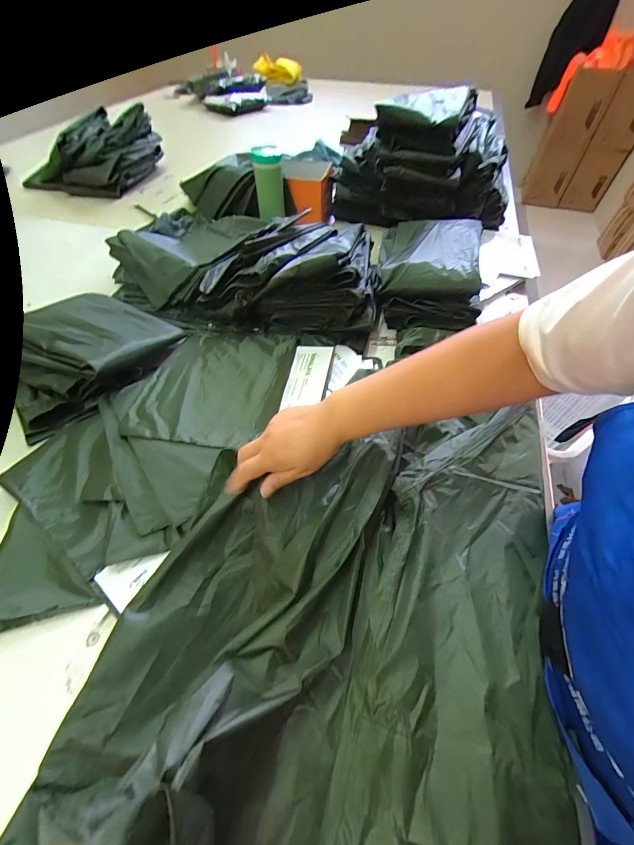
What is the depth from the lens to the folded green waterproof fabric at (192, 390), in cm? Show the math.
Edges: (110, 398), (278, 409)
Real size parallel to the image plane ≈ 28.2 cm
Size in the image = sqrt((278 - 110)^2 + (409 - 398)^2) = 168 px
Focal length ≈ 330 px
Distance from the camera = focal length * real size / size in the image = 330 * 28.2 / 168 = 55.4 cm
